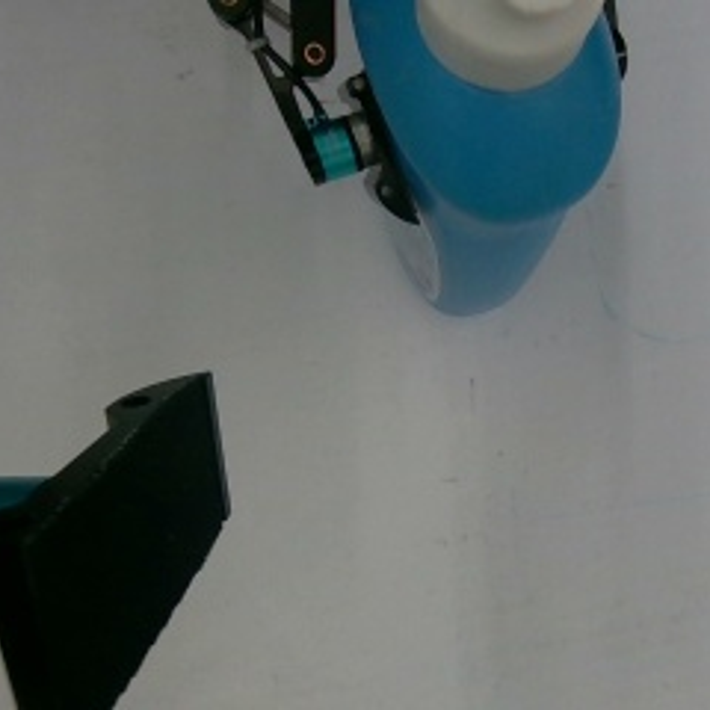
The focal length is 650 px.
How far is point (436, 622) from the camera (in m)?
0.28
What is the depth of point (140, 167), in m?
0.29
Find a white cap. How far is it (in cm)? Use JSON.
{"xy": [504, 42], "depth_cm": 11.4}
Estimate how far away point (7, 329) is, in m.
0.28
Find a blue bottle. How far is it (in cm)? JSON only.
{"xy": [501, 152], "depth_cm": 13.0}
